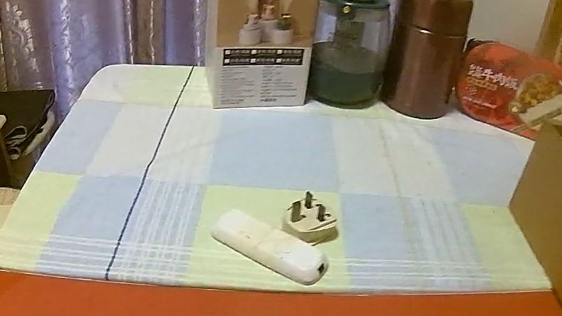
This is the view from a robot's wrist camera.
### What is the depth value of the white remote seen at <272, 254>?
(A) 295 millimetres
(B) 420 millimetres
(B) 420 millimetres

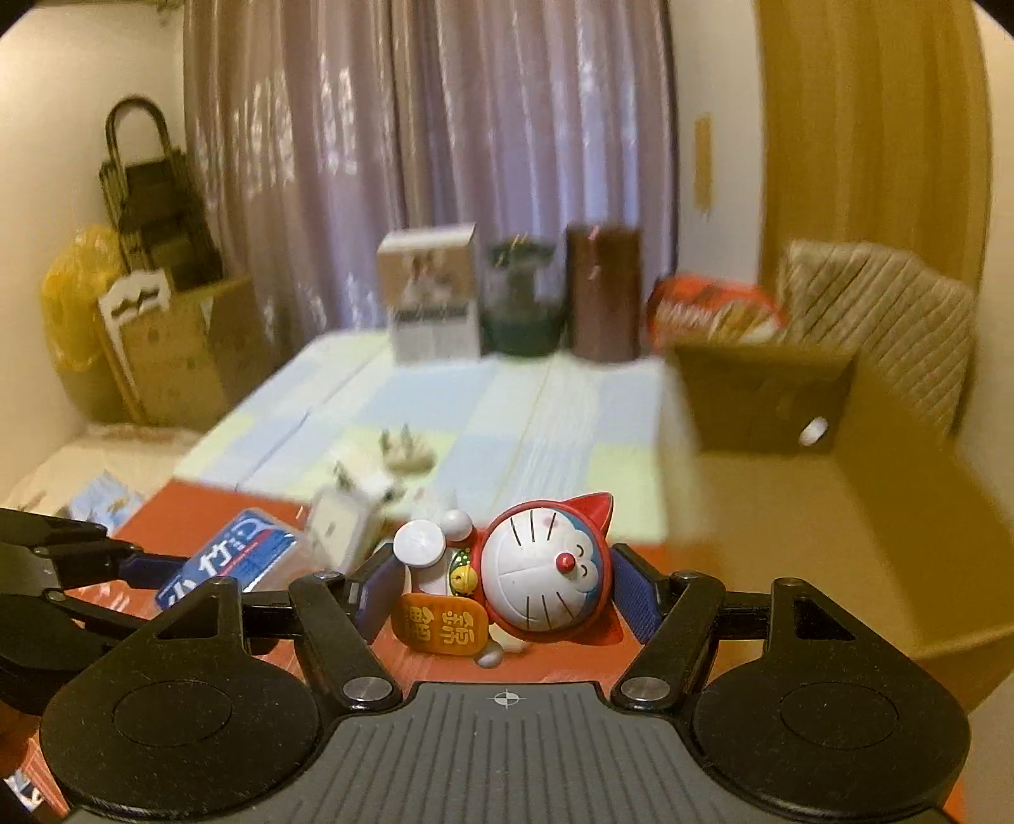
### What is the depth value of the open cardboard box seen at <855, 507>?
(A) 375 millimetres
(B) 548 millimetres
(A) 375 millimetres

